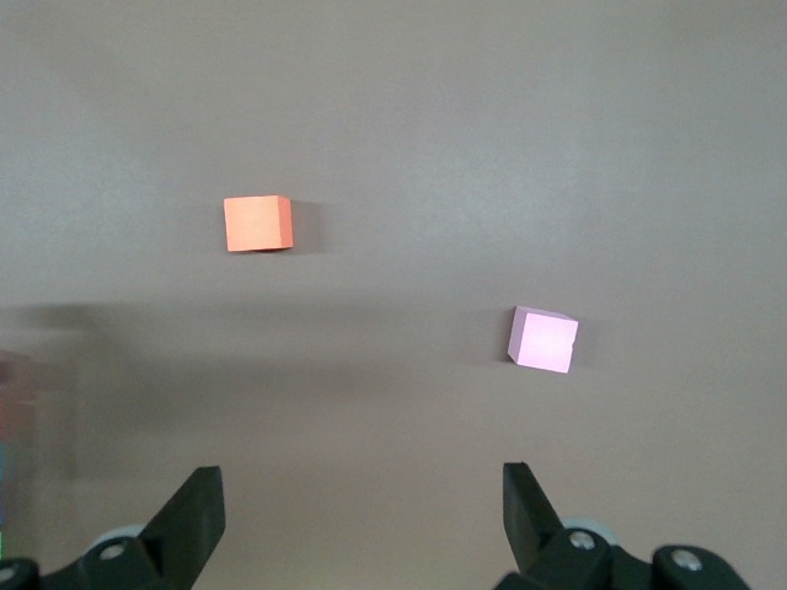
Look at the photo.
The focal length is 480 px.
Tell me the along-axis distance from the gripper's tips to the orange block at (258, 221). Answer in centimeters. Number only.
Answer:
38.7
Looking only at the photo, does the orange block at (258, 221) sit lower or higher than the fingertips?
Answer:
higher
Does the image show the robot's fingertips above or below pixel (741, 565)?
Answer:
above
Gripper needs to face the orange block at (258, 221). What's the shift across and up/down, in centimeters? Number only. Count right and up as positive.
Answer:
(-14.0, 10.0)
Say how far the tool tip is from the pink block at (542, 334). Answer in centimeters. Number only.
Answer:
41.6
